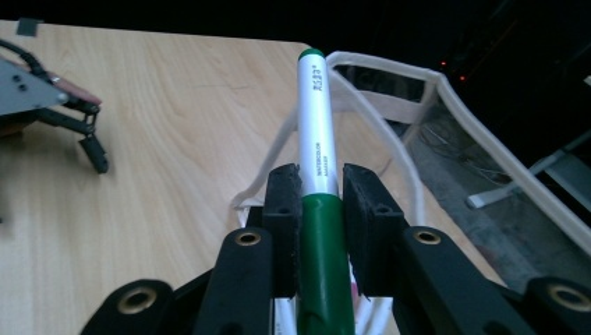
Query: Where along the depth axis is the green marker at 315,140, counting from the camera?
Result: about 12.2 cm
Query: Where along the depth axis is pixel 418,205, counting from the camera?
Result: about 17.0 cm
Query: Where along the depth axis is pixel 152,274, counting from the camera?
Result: about 28.5 cm
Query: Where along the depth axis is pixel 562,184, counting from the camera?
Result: about 158.5 cm
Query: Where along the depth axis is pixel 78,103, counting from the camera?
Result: about 30.6 cm
